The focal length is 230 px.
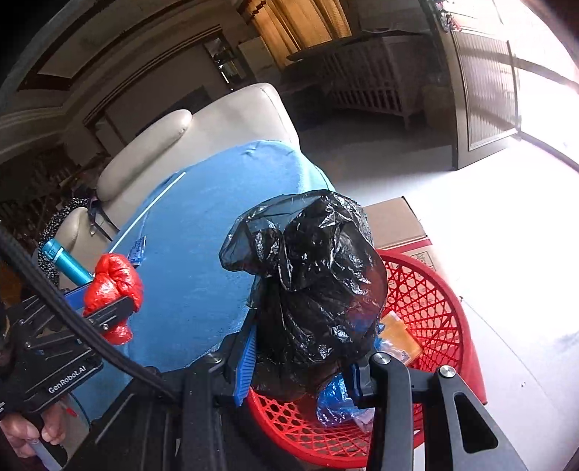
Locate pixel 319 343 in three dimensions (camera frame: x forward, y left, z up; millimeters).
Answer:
(84, -12, -44)

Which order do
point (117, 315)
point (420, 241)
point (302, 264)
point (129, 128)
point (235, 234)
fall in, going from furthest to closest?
point (129, 128), point (420, 241), point (117, 315), point (235, 234), point (302, 264)

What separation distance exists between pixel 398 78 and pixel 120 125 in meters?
4.634

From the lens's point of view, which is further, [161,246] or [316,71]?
[316,71]

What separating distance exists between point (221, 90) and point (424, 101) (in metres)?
3.833

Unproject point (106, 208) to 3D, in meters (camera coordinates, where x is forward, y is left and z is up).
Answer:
(0.741, 0.791, 0.139)

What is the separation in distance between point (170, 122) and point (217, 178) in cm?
46.2

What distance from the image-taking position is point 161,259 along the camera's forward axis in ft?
1.194

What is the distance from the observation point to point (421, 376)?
6.5 cm

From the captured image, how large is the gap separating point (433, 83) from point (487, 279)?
4.804ft

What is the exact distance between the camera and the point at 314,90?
2230 mm

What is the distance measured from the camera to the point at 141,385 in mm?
57

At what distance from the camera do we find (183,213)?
0.463 meters

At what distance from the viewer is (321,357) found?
0.083 meters

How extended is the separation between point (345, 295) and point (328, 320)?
1.2 cm

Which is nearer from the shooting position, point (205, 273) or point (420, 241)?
point (205, 273)

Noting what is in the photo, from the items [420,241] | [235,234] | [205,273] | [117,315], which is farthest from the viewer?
[420,241]

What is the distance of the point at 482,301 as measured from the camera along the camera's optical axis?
54.6 centimetres

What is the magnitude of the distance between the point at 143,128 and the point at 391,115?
424.5cm

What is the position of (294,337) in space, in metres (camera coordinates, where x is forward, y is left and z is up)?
(0.088, -0.002, -0.042)

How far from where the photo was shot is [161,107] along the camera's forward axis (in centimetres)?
337.3

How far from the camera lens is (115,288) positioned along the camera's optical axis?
0.522 ft

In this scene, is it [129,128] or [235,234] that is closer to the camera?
[235,234]
